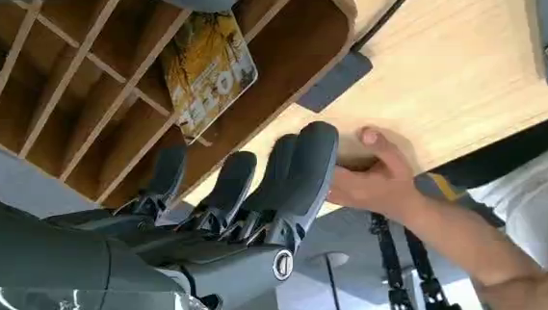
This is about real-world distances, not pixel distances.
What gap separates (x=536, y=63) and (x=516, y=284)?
0.829 feet

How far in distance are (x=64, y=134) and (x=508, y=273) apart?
0.474 metres

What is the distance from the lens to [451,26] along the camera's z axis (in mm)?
329

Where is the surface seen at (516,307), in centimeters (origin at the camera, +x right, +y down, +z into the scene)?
(28.1, 17.7, 47.2)

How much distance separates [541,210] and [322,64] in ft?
2.332

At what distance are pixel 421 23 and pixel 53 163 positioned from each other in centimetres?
27.9

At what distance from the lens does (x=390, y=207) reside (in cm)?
45.2

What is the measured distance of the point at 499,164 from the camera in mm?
801

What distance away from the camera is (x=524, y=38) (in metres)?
0.354

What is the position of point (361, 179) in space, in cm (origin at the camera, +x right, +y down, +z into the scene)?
(9.3, 2.6, 43.8)

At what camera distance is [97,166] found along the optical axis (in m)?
0.268

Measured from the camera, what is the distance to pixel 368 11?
0.996ft

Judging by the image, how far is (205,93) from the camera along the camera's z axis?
7.09 inches

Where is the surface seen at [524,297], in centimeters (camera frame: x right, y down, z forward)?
(28.7, 16.4, 46.7)

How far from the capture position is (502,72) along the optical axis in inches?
15.32

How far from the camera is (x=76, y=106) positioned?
26.9 centimetres

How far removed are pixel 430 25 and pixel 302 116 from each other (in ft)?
0.451
